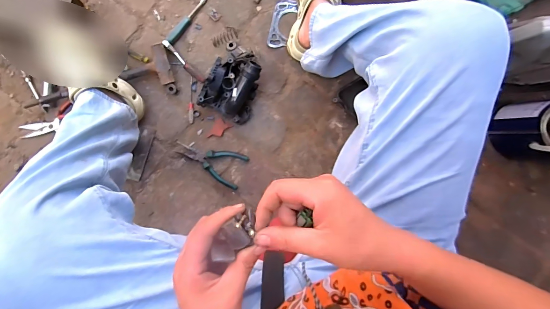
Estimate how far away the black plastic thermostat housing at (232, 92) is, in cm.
73.0
